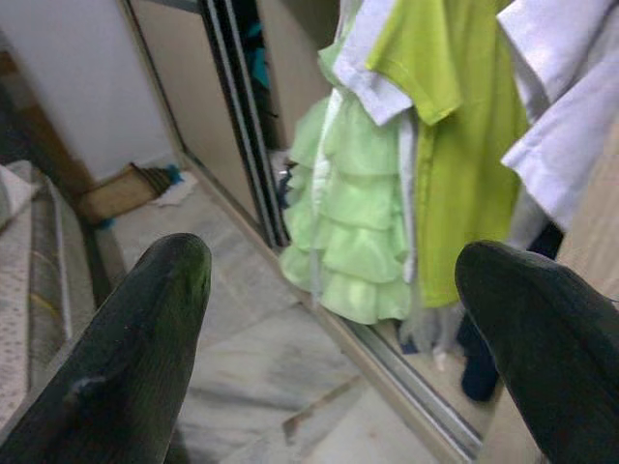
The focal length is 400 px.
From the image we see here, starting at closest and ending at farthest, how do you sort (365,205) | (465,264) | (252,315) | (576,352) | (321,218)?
(576,352) < (465,264) < (365,205) < (321,218) < (252,315)

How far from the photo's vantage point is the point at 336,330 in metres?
0.94

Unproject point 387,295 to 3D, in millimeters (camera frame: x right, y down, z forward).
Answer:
(130, 104, 664)

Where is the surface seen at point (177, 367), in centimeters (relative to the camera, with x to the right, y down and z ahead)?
(-2.6, 2.6, 7.6)

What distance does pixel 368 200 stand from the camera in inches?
23.09

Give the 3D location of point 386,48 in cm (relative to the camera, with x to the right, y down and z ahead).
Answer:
(8.9, -21.6, 45.4)

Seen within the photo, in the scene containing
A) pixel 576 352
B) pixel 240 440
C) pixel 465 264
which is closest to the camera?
pixel 576 352

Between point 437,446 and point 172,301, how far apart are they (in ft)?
2.58

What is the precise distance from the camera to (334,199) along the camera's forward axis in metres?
0.64

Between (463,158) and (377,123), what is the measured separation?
0.391ft

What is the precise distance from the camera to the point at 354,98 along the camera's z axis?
0.56m

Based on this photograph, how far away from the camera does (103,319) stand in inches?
2.50

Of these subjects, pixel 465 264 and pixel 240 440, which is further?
pixel 240 440

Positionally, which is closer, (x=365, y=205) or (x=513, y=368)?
(x=513, y=368)

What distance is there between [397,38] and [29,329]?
669mm

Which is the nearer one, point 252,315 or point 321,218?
point 321,218

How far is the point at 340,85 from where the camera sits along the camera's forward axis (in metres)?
0.59

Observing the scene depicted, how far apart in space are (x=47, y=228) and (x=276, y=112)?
60.4 cm

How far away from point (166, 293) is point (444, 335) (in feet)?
2.39

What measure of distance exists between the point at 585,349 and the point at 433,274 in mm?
575

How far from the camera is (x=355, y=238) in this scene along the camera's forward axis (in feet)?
2.05

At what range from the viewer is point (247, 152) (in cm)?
95.2

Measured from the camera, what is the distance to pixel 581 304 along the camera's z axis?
66mm
